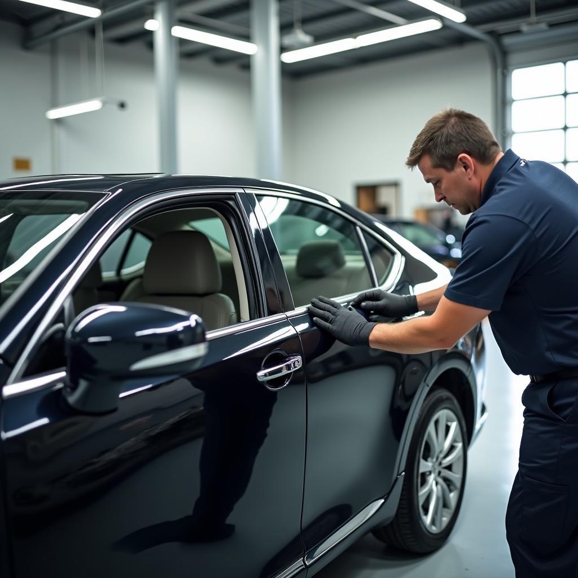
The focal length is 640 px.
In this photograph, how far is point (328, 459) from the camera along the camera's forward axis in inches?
72.3

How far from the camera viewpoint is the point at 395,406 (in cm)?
217

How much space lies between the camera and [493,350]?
6.55 m

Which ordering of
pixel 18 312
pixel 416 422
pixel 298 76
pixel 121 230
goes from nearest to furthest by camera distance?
pixel 18 312, pixel 121 230, pixel 416 422, pixel 298 76

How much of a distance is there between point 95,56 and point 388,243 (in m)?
13.1

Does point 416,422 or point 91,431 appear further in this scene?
point 416,422

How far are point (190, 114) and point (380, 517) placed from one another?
14.8 m

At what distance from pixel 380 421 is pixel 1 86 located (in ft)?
41.2

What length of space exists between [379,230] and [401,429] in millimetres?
776

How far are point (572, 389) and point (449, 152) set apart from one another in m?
0.71

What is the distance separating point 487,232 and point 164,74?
9650 millimetres

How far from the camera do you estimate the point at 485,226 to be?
5.25 feet

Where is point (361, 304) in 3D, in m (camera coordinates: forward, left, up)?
(2.11, -0.24, -0.05)

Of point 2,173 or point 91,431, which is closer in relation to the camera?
point 91,431

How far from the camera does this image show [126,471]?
125 centimetres

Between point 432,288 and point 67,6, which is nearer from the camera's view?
point 432,288

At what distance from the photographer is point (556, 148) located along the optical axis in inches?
540

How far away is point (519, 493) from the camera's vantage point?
1.80 m

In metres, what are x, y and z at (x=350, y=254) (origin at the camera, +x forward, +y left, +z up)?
(2.55, -0.25, 0.14)

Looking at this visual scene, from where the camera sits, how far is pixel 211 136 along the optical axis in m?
16.3

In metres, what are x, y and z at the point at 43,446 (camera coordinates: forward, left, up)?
(1.12, 0.43, -0.28)

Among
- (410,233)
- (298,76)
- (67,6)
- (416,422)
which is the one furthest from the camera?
(298,76)

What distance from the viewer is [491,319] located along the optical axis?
1808mm
